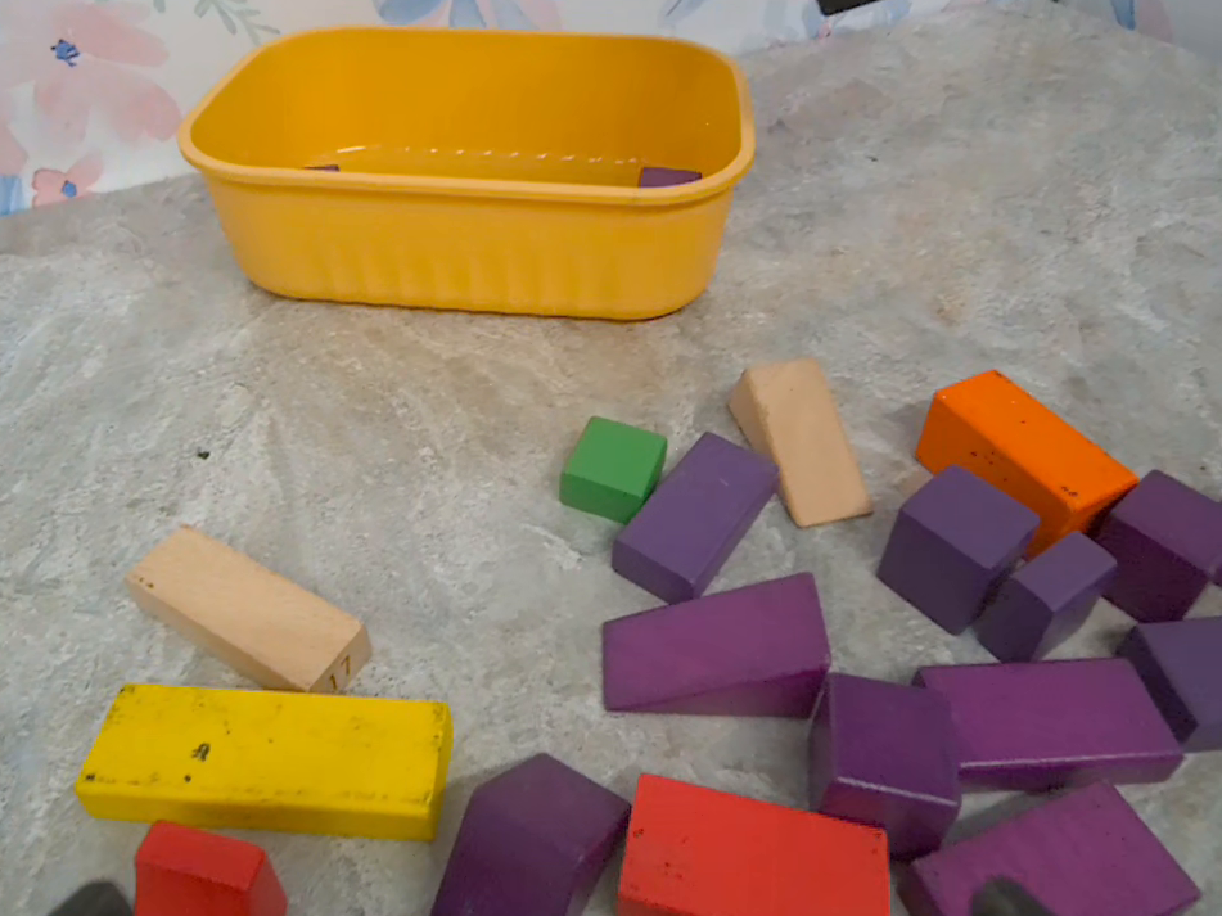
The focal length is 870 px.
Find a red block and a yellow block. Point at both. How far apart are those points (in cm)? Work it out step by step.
Red block: pixel (207, 888), depth ≈ 18.6 cm
Yellow block: pixel (336, 766), depth ≈ 21.8 cm
Offset in the image plane ≈ 2.3 cm
Depth offset = 21.8 − 18.6 = 3.2 cm
Straight-line distance = √(offset in the image plane² + depth offset²) = √(2.3² + 3.2²) = 3.9 cm
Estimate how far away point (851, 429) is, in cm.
32.7
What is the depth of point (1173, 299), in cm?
38.7
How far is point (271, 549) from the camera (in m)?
0.287
